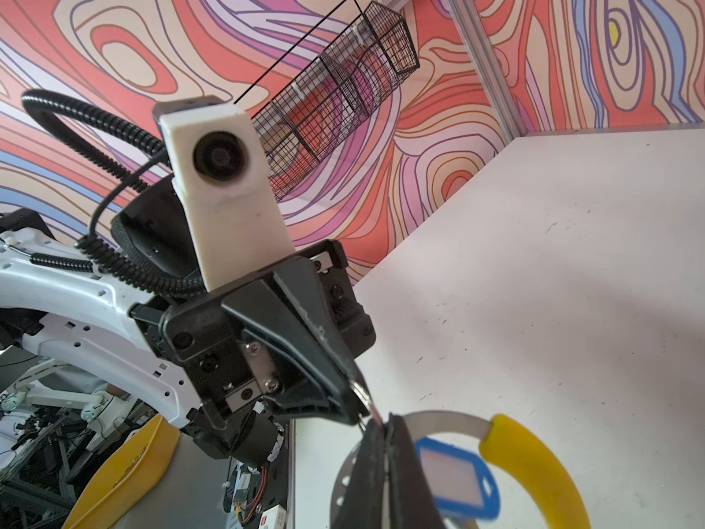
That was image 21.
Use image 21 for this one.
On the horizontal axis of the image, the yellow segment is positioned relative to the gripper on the right.
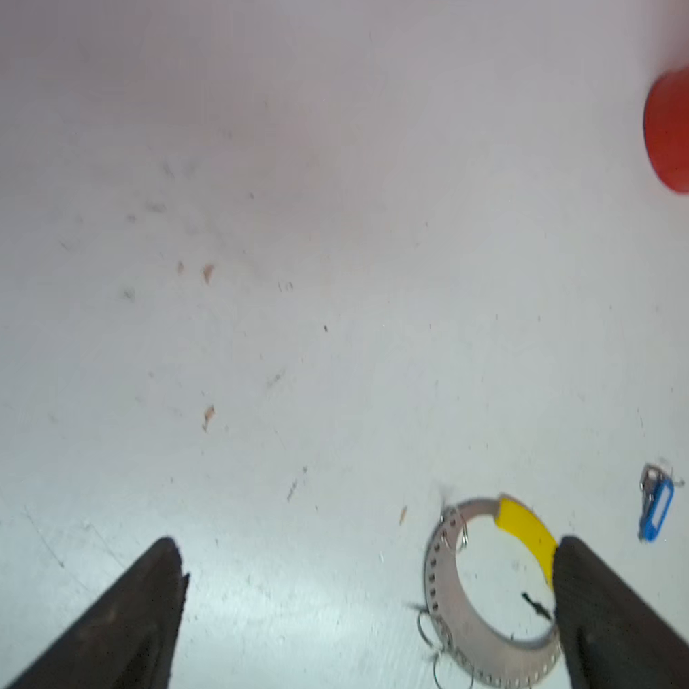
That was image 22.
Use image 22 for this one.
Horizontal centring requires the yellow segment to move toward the left.
